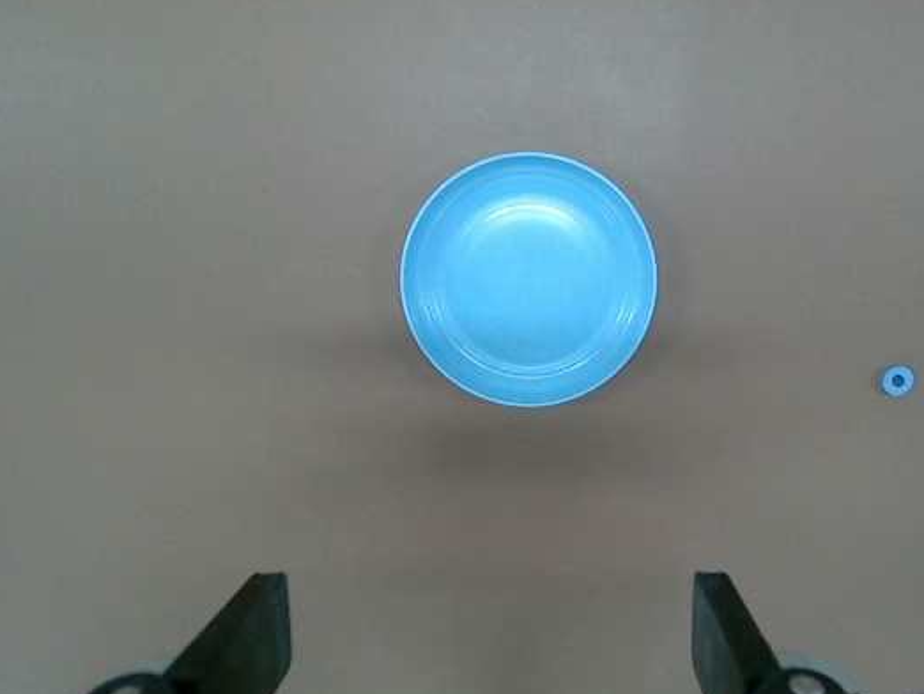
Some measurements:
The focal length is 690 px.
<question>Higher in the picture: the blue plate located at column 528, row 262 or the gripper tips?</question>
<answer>the blue plate located at column 528, row 262</answer>
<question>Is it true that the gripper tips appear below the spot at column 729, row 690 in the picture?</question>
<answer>no</answer>
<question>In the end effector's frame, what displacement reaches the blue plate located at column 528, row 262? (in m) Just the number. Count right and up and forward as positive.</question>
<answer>+0.003, +0.080, +0.387</answer>
